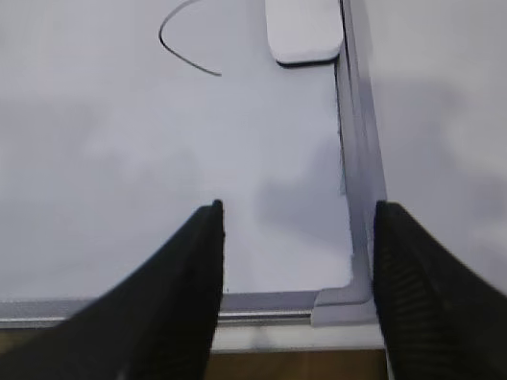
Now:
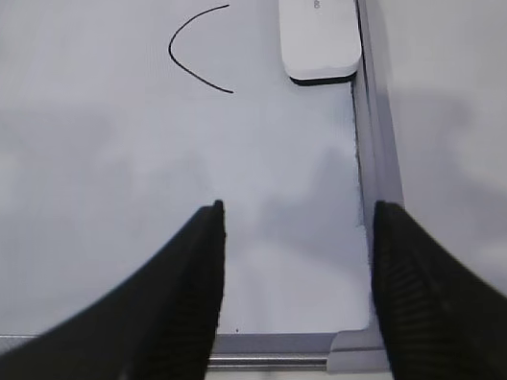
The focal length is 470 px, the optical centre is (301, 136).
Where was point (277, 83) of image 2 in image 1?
[265, 66]
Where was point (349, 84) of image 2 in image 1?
[332, 66]
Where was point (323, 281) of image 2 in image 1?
[307, 246]
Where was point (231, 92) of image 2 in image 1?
[220, 75]
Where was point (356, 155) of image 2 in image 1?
[339, 132]
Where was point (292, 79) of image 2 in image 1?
[278, 62]
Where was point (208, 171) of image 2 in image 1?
[200, 148]
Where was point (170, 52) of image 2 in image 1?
[161, 39]
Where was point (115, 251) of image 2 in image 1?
[114, 223]
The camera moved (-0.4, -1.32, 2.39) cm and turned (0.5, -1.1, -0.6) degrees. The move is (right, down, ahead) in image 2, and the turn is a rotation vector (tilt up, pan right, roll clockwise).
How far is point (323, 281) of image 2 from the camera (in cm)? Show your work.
Same point in image 1: (307, 246)
Lens distortion: small
Without the rotation = (307, 246) rotated by (-0.5, 1.1, 0.6) degrees = (315, 250)
Shift in y = 250 − 281 = -31 px
Pixels from centre = 250 − 136 = 114 px
Depth = (focal length × move down − pixels from centre × move ahead) ÷ shift = (470 × (-1.32) − 114 × 2.39) ÷ (-31) = (-620.4 − 272.46) ÷ (-31) = -892.86 ÷ (-31) = 28.8 cm
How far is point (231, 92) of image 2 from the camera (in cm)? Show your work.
Same point in image 1: (220, 75)
Lens distortion: small
Without the rotation = (220, 75) rotated by (-0.5, 1.1, 0.6) degrees = (230, 79)
Shift in y = 79 − 92 = -13 px
Pixels from centre = 79 − 136 = -57 px
Depth = (focal length × move down − pixels from centre × move ahead) ÷ shift = (470 × (-1.32) − (-57) × 2.39) ÷ (-13) = (-620.4 − (-136.23)) ÷ (-13) = -484.17 ÷ (-13) = 37.2 cm
